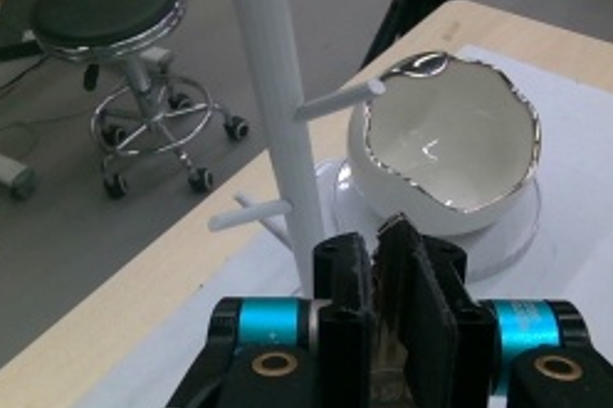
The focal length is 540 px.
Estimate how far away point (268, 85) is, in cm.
21.3
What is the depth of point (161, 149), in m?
1.294
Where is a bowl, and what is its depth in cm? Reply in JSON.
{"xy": [443, 137], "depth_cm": 42.1}
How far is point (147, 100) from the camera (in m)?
1.343
